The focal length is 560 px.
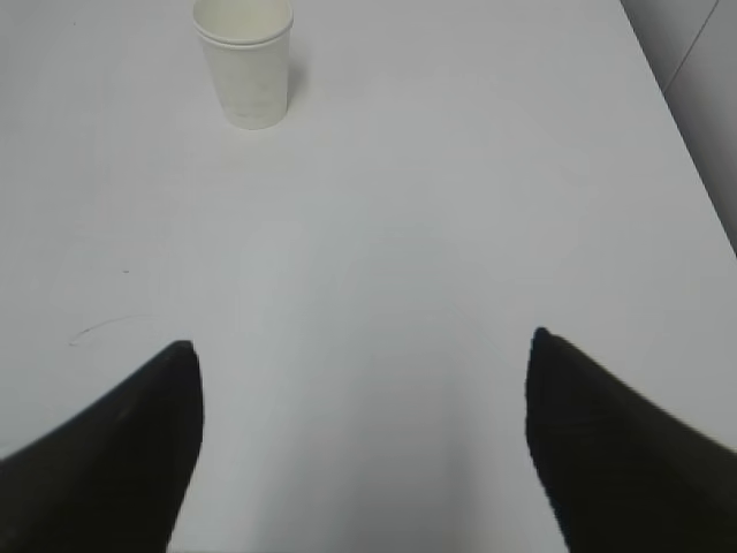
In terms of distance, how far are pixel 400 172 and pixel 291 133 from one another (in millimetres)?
96

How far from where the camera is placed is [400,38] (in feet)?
1.802

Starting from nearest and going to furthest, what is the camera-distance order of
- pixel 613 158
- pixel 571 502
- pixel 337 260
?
1. pixel 571 502
2. pixel 337 260
3. pixel 613 158

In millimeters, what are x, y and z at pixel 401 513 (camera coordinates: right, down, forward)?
(16, 133, 293)

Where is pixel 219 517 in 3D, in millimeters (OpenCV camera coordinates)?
(-76, 131, 286)

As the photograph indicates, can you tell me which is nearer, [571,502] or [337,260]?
[571,502]

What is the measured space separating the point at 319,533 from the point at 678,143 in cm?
41.8

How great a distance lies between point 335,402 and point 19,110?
0.351 meters

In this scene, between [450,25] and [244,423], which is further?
[450,25]

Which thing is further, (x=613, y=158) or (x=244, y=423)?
(x=613, y=158)

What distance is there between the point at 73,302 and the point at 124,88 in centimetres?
21.1

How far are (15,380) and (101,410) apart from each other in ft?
0.940

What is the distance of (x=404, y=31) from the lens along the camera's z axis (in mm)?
557

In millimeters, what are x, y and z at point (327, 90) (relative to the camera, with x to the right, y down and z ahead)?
(-38, -144, 495)

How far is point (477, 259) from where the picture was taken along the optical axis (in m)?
0.394

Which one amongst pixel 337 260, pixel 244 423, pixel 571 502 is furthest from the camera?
pixel 337 260

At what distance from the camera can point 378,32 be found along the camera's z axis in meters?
0.554

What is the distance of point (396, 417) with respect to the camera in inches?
12.71

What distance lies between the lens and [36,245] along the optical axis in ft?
1.233

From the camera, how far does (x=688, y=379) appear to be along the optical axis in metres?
0.350

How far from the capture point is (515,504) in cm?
30.0

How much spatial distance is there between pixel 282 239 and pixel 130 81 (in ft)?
0.707

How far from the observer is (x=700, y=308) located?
38.2 cm
